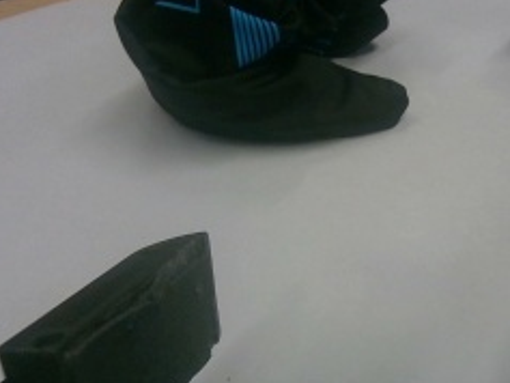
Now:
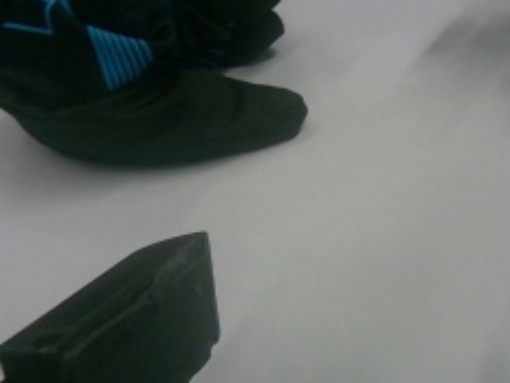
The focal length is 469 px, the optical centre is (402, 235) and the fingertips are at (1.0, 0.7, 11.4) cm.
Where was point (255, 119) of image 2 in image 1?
[360, 106]
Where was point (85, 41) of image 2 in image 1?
[226, 21]
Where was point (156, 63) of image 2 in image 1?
[280, 45]
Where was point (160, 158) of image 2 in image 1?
[270, 135]
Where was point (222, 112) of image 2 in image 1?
[331, 97]
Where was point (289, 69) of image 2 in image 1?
[390, 62]
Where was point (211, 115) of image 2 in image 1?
[321, 98]
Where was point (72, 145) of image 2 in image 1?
[196, 116]
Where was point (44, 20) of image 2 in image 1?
[193, 0]
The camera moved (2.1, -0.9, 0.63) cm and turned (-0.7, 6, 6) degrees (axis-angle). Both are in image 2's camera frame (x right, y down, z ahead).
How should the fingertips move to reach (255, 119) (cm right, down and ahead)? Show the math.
In image 1: (360, 106)
Lens distortion: small
With the camera's turn undone = (360, 106) rotated by (0.7, -6, -6) degrees = (296, 105)
Disparity in x = 296 - 255 = 41 px
Pixels from centre = 296 - 402 = -106 px
Depth = (focal length * move right - pixels from centre * move ahead) / disparity = (469 * 2.1 - (-106) * 0.63) / 41 = (984.9 - (-66.78)) / 41 = 1051.68 / 41 = 25.7 cm
Right of the camera = (x - centre x) * depth / focal length = (255 - 402) * 25.7 / 469 = -8.1 cm
Down from the camera = (y - centre y) * depth / focal length = (119 - 235) * 25.7 / 469 = -6.4 cm
From the fingertips = (right, down, depth) - fingertips = (-8.1, -6.4, 25.7) - (1.0, 0.7, 11.4) = (-9.1, -7.1, 14.3) cm
Is that point where the fingertips would close? no
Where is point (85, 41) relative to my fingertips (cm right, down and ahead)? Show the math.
In image 1: (226, 21)
Lens distortion: small
With the camera's turn undone = (226, 21) rotated by (0.7, -6, -6) degrees = (143, 27)
Disparity in x = 143 - 85 = 58 px
Pixels from centre = 143 - 402 = -259 px
Depth = (focal length * move right - pixels from centre * move ahead) / disparity = (469 * 2.1 - (-259) * 0.63) / 58 = (984.9 - (-163.17)) / 58 = 1148.07 / 58 = 19.8 cm
Right of the camera ≈ -13.6 cm
Down from the camera ≈ -8.3 cm
From the fingertips = (right, down, depth) - fingertips = (-13.6, -8.3, 19.8) - (1.0, 0.7, 11.4) = (-14.6, -9.0, 8.4) cm
Is that point where the fingertips would close? no
